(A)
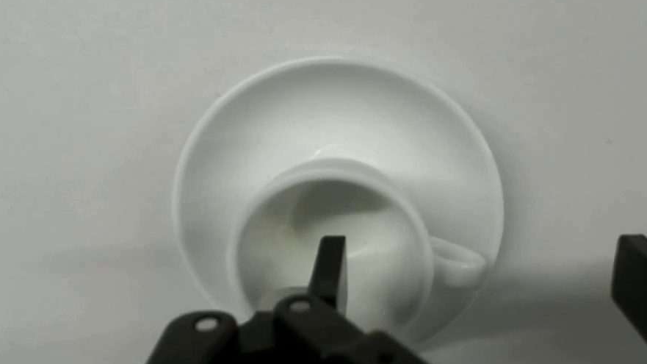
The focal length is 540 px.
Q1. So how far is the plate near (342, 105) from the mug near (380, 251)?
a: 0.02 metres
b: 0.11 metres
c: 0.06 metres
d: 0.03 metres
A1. c

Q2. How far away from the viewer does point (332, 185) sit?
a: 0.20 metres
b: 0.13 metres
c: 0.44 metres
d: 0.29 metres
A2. a

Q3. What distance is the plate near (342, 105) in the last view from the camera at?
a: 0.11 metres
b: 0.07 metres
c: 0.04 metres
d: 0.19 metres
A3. d

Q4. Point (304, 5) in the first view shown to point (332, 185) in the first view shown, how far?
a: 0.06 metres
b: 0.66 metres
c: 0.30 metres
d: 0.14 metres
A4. a

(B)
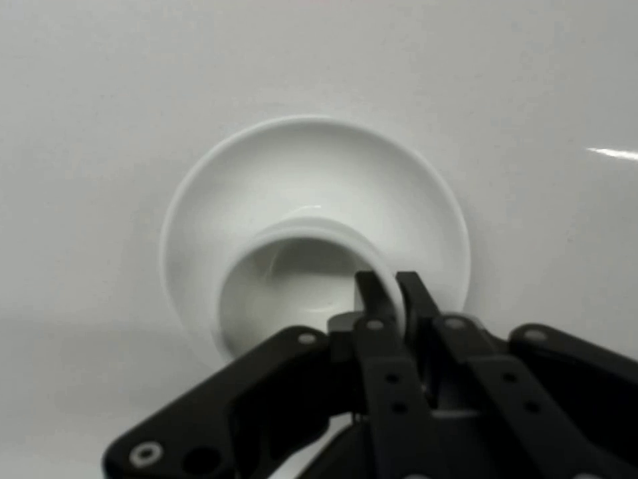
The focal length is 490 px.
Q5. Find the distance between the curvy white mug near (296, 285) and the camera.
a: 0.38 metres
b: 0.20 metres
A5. b

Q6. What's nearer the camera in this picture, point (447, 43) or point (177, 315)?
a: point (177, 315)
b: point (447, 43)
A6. b

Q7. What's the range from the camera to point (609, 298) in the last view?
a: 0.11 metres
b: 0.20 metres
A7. b

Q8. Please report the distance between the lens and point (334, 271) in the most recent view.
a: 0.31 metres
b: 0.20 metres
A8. b

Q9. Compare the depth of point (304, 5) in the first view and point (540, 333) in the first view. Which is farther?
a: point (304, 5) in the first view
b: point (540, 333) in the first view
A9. b

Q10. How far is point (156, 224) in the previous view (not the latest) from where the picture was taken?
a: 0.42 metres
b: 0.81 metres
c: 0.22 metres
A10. c

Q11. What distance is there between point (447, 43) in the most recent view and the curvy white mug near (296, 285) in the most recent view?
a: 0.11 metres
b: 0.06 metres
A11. a

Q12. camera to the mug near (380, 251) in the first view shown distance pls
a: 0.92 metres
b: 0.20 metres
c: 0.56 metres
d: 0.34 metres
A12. b

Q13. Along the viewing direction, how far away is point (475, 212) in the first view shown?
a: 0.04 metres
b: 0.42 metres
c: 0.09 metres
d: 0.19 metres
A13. d

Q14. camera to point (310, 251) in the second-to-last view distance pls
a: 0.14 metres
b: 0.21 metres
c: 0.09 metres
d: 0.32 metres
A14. b

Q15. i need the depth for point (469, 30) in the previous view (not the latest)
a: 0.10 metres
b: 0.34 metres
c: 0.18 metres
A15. c

